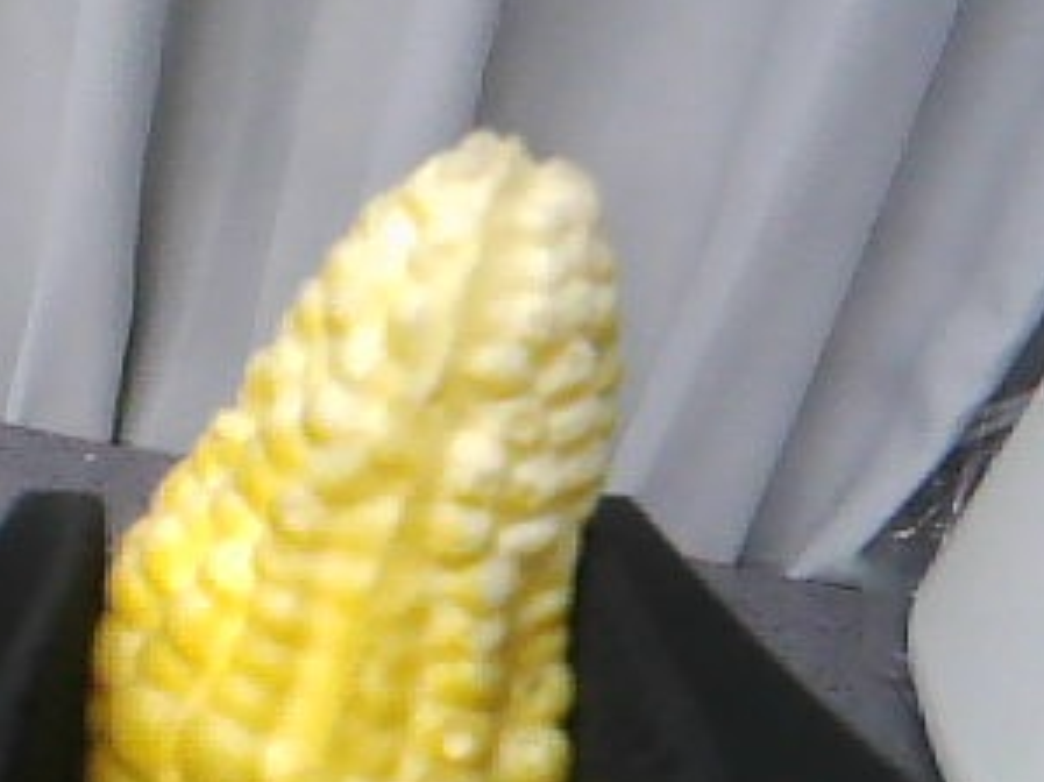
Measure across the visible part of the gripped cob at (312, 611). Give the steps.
Actual size ≈ 2.8 cm
Opposite edges: (110, 595), (562, 631)
Size in pixels = √((562 − 110)² + (631 − 595)²) = 453 px
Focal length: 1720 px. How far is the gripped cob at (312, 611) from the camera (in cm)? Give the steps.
Distance = focal length × actual size / size in pixels = 1720 × 2.8 / 453 = 10.6 cm
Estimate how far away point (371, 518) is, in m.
0.102
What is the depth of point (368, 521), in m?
0.102
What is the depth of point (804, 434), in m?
0.722
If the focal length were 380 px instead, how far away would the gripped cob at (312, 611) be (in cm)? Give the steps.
Distance = focal length × actual size / size in pixels = 380 × 2.8 / 453 = 2.3 cm
